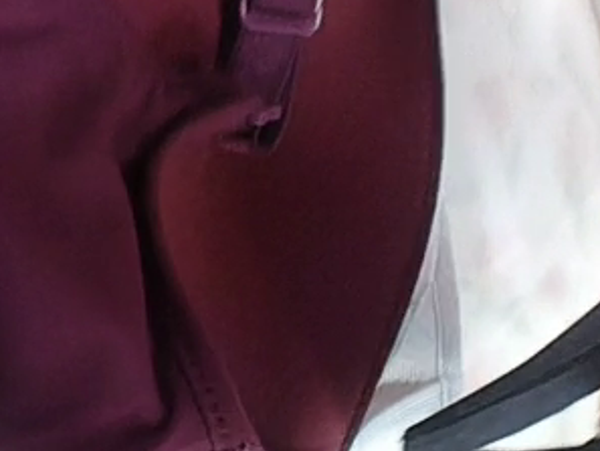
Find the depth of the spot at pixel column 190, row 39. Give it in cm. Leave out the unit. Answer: 12.1
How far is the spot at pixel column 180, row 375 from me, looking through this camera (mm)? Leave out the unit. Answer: 99
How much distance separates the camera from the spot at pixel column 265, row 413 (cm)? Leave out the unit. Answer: 12.5
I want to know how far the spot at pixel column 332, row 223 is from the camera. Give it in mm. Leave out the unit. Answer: 136
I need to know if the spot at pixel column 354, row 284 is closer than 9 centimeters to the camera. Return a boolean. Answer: False
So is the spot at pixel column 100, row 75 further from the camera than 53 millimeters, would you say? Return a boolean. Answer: True
